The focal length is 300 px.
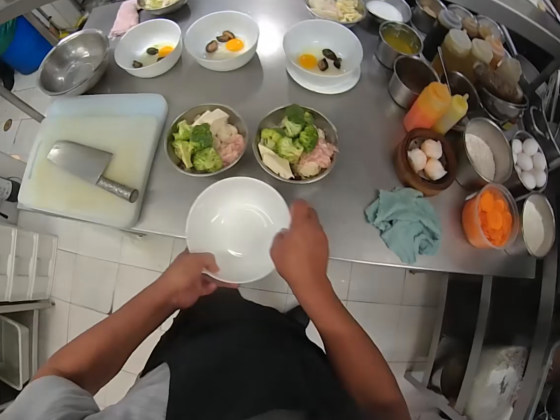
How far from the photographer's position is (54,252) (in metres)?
1.343

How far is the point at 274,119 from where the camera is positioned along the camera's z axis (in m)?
0.639

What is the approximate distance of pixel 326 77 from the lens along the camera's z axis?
658mm

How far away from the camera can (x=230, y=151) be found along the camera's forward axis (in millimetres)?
594

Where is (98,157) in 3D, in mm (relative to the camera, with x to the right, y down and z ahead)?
(-420, -127, 608)

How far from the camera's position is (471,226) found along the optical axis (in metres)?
0.576

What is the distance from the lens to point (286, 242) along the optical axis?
0.465 metres

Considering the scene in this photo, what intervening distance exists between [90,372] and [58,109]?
2.347 ft

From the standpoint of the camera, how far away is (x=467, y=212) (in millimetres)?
597

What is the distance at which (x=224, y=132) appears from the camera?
613 millimetres

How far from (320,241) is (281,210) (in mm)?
136

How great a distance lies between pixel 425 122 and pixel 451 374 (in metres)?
1.311

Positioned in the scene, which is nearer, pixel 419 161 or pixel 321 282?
pixel 321 282

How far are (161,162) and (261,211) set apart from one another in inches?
10.87

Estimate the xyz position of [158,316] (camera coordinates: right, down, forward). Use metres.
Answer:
(-0.184, 0.168, 0.422)

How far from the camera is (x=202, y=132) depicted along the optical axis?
0.570 meters

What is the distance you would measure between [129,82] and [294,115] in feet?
1.636

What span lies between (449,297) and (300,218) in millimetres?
1047

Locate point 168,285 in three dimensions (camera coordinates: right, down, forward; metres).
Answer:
(-0.170, 0.118, 0.433)
